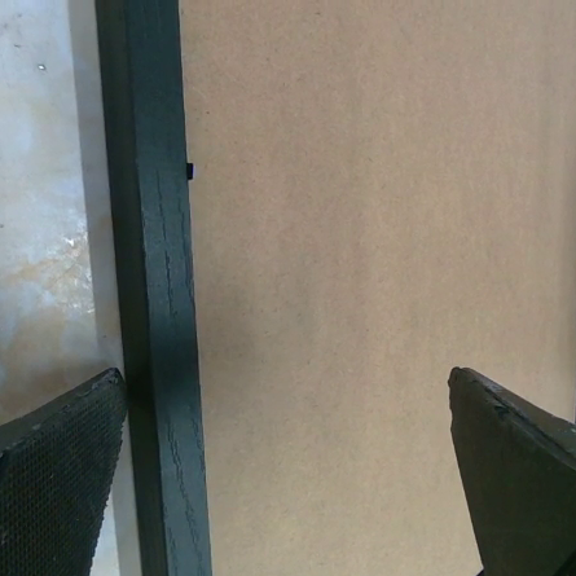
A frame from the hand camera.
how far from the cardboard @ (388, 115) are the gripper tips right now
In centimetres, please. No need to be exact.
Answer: 13
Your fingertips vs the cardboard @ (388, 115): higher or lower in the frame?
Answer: lower
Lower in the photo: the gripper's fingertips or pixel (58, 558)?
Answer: pixel (58, 558)
